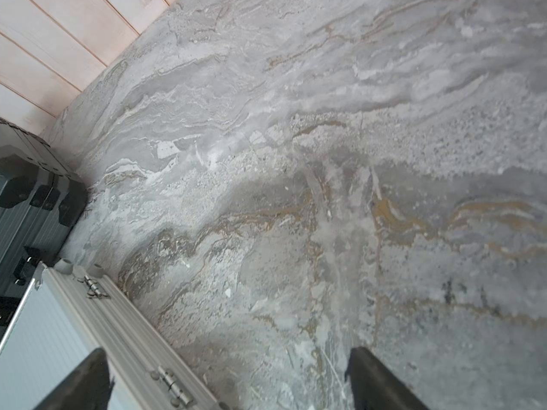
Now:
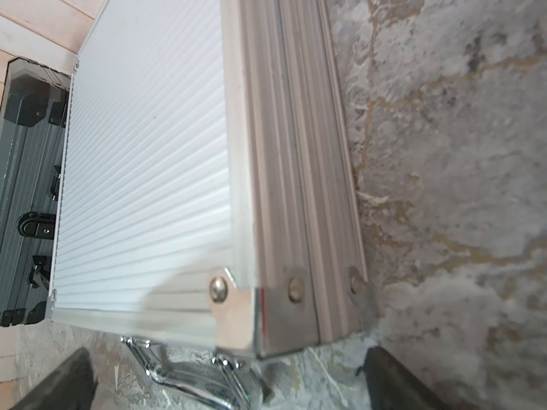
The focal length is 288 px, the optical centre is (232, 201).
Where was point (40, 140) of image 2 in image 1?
[15, 221]
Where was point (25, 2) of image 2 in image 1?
[1, 57]
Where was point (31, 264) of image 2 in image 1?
out of view
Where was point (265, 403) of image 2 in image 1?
out of view
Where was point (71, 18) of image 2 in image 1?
[48, 80]
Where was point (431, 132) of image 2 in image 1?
[423, 335]
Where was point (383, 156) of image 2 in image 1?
[389, 342]
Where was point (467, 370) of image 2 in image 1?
out of view
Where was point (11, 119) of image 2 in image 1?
out of view
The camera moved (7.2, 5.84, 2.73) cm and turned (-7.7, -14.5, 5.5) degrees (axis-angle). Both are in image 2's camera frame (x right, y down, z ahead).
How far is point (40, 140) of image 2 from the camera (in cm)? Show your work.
Match in image 1: (15, 221)
Lens distortion: small
Corrected for the turn = (15, 221) rotated by (7.7, 14.5, -5.5) degrees = (114, 197)
Shift in x = 114 − 40 = 74 px
Pixels from centre = 114 − 232 = -118 px
Depth = (focal length × move right − pixels from centre × move ahead) / shift = (288 × 7.2 − (-118) × 2.73) / 74 = (2073.6 − (-322.14)) / 74 = 2395.74 / 74 = 32.4 cm
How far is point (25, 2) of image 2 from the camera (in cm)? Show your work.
Match in image 1: (1, 57)
Lens distortion: small, but non-square pixels can throw off triangulation
Depth by eye ≈ 45.4 cm
